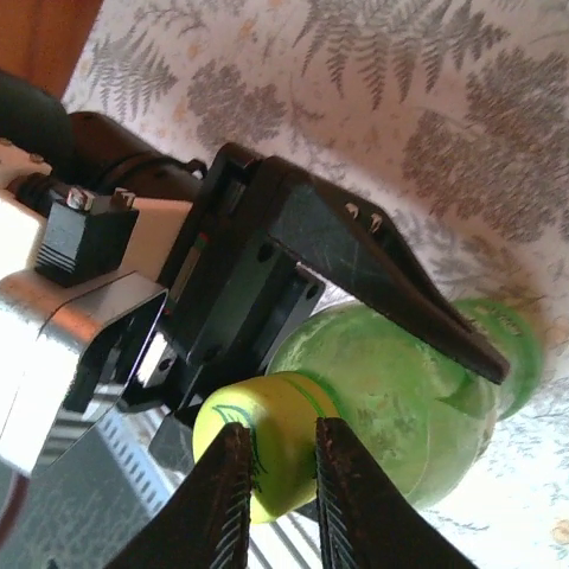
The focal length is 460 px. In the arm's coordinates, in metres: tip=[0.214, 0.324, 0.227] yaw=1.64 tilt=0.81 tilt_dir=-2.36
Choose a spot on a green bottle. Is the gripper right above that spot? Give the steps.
Green bottle: at (422, 414)
Spot straight below the gripper: (488, 372)
Error right in the image: about 0.018 m (measured parallel to the ground, though from here the point appears left of the landing spot)
Error up in the image: about 0.003 m
Image right, in the arm's axes = (cos(yaw), sin(yaw)) = (cos(1.64), sin(1.64)) = (-0.069, 0.998)
Image up, in the arm's axes = (-sin(yaw), cos(yaw)) = (-0.998, -0.069)
Move = error right * image right + error up * image up = 0.018 * (-0.069, 0.998) + 0.003 * (-0.998, -0.069) = (-0.004, 0.018) m
Target = tip + move = (0.214, 0.324) + (-0.004, 0.018) = (0.210, 0.342) m
Length of the move = sqrt((-0.004)^2 + 0.018^2) = 0.018 m
Lined up (within 0.02 m)? 0.018 < 0.02, so yes
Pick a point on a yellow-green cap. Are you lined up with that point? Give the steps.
Yellow-green cap: at (280, 406)
Spot straight below the gripper: (488, 372)
Error right in the image: about 0.001 m
Error up in the image: about 0.008 m (measured parallel to the ground, though from here the point appears below the landing spot)
Image right, in the arm's axes = (cos(yaw), sin(yaw)) = (cos(1.64), sin(1.64)) = (-0.069, 0.998)
Image up, in the arm's axes = (-sin(yaw), cos(yaw)) = (-0.998, -0.069)
Move = error right * image right + error up * image up = 0.001 * (-0.069, 0.998) + 0.008 * (-0.998, -0.069) = (-0.008, 0.000) m
Target = tip + move = (0.214, 0.324) + (-0.008, 0.000) = (0.206, 0.324) m
Length of the move = sqrt((-0.008)^2 + 0.000^2) = 0.008 m
Lined up (within 0.02 m)? 0.008 < 0.02, so yes
